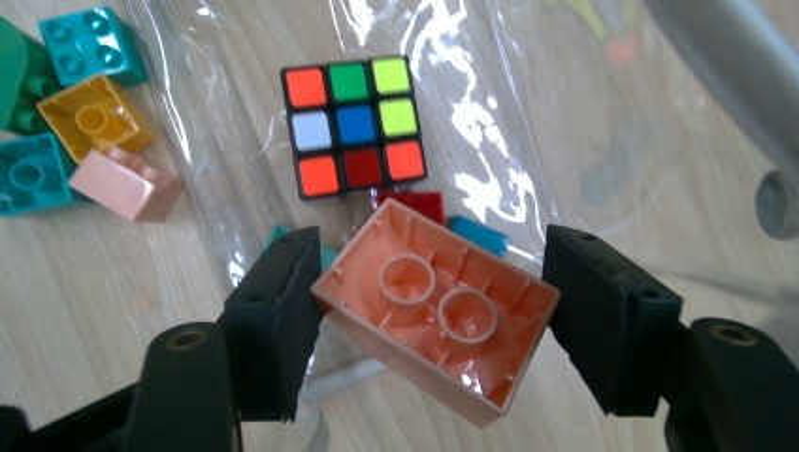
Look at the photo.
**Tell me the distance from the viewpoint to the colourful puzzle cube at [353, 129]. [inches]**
6.8 inches

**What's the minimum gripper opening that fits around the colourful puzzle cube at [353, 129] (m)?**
0.053 meters

